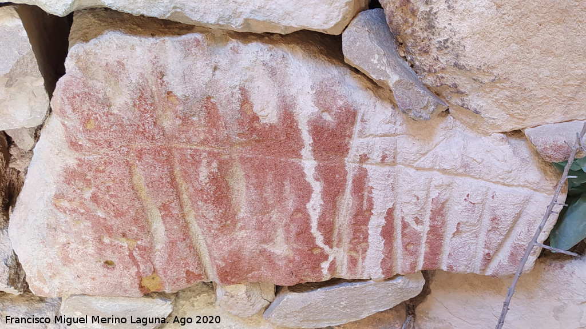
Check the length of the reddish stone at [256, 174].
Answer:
440 mm
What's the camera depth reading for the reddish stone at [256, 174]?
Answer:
499 mm
